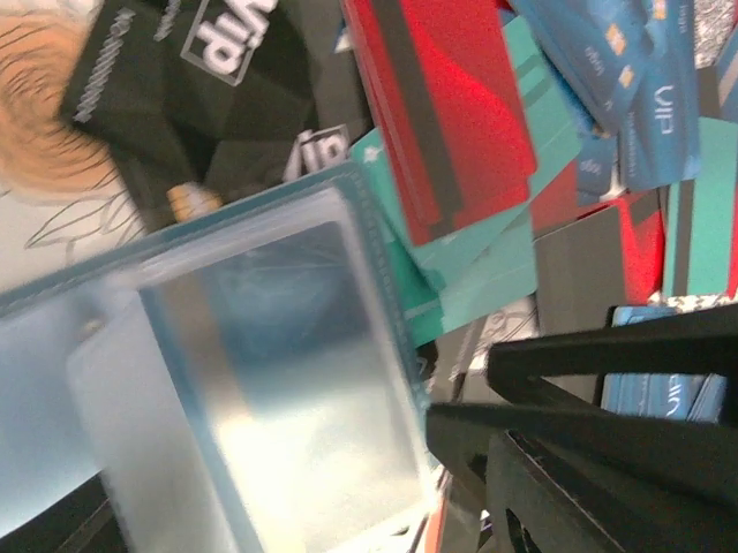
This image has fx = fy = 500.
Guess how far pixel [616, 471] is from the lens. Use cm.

9.2 centimeters

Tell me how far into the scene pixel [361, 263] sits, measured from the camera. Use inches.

5.3 inches

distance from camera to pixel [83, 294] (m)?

0.105 meters

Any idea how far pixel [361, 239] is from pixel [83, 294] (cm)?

7.0 centimeters

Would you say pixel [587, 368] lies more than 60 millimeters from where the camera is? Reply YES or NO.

YES

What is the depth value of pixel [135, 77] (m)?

0.110 meters

